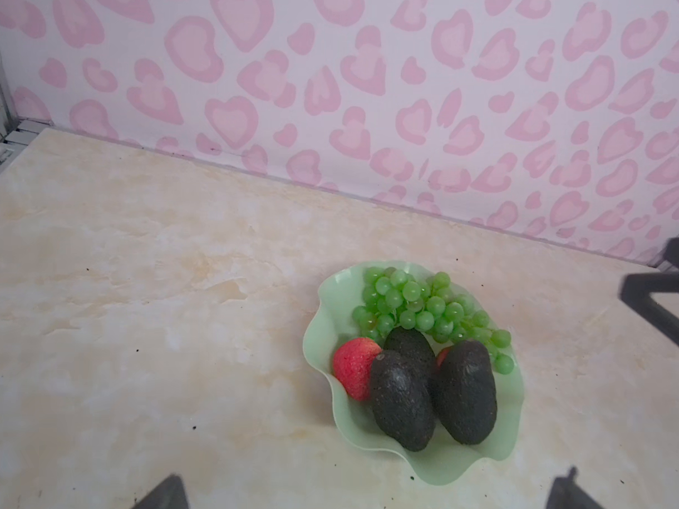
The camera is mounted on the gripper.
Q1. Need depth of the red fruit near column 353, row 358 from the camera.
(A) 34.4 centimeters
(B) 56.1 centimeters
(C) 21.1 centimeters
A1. A

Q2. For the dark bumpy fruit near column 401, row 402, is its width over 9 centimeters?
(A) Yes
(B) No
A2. B

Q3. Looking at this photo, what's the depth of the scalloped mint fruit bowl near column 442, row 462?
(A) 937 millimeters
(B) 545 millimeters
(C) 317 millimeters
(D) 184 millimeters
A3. C

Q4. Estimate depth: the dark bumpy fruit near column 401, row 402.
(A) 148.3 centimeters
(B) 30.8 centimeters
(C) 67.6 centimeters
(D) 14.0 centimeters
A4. B

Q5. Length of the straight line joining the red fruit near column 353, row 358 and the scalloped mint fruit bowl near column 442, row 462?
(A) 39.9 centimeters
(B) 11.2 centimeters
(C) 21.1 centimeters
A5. B

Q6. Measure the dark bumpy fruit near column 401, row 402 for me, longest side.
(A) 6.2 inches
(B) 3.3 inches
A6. B

